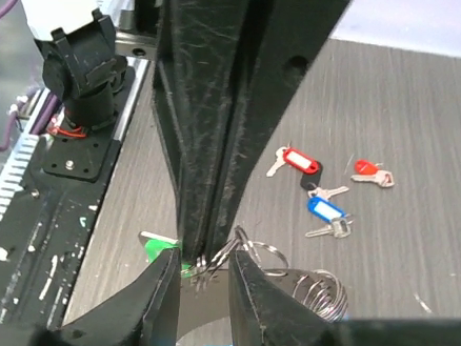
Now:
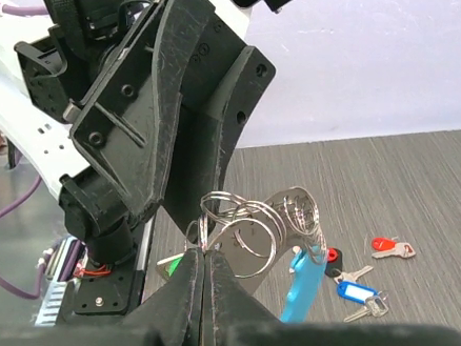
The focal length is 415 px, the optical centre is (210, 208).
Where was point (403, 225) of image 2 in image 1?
[391, 153]
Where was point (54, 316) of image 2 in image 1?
[21, 169]
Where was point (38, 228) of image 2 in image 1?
[14, 70]
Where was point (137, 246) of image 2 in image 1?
[117, 114]
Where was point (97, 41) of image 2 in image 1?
out of view
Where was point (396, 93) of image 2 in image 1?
[434, 2]
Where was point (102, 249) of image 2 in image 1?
[80, 112]
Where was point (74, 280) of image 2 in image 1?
[46, 136]
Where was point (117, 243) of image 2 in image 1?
[96, 108]
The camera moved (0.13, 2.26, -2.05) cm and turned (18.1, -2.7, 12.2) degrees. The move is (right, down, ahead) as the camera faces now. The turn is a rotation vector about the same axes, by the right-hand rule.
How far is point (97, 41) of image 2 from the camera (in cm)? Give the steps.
In image 1: out of view, so can't triangulate
Estimated depth ≈ 28.5 cm
